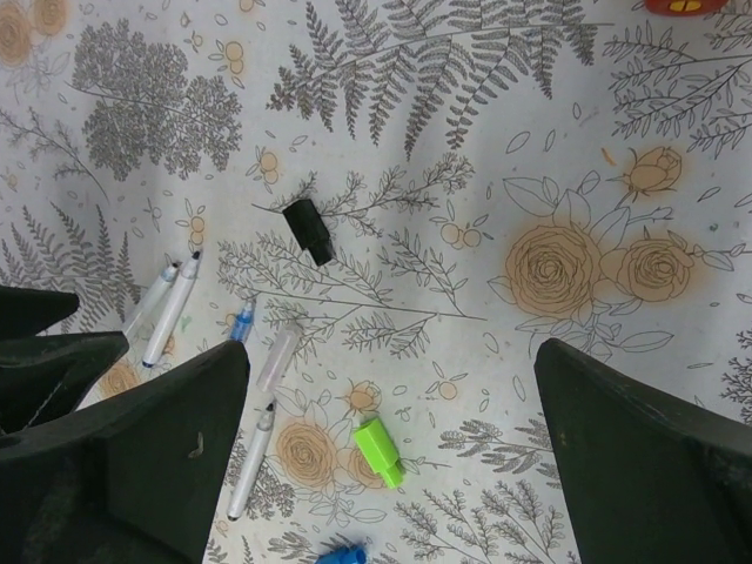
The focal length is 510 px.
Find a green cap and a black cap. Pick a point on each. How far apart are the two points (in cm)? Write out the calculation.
Green cap: at (376, 447), depth ≈ 25.9 cm
Black cap: at (300, 214), depth ≈ 25.3 cm
Difference across the image ≈ 12.4 cm
Depth difference = 25.9 - 25.3 = 0.6 cm
Straight-line distance = √(difference across the image² + depth difference²) = √(12.4² + 0.6²) = 12.4 cm
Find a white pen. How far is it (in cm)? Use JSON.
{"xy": [189, 269], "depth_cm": 29.5}
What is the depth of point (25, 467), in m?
0.061
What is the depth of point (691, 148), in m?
0.195
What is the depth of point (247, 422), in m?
0.303
